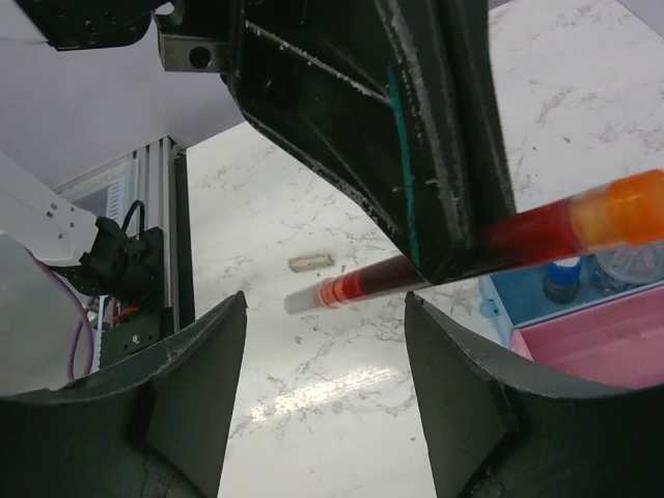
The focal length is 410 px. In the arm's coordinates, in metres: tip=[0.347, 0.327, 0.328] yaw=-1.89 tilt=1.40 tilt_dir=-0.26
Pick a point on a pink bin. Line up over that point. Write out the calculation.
Pink bin: pixel (609, 342)
Where the gripper would land: (325, 306)
Offset right in the picture ~ 0.190 m
Offset up in the picture ~ 0.057 m, after correcting for the viewing angle (in raw pixels, the point is below the landing spot)
Picture right, in the arm's axes = (cos(yaw), sin(yaw)) = (cos(-1.89), sin(-1.89)) = (-0.314, -0.949)
Picture up, in the arm's axes = (-sin(yaw), cos(yaw)) = (0.949, -0.314)
Move = offset right * picture right + offset up * picture up = 0.190 * (-0.314, -0.949) + 0.057 * (0.949, -0.314) = (-0.006, -0.198) m
Goal = tip + move = (0.347, 0.327) + (-0.006, -0.198) = (0.341, 0.129) m
Distance to move = sqrt((-0.006)**2 + (-0.198)**2) = 0.198 m
Already lined up (within 0.02 m)? 0.198 >= 0.02, so no
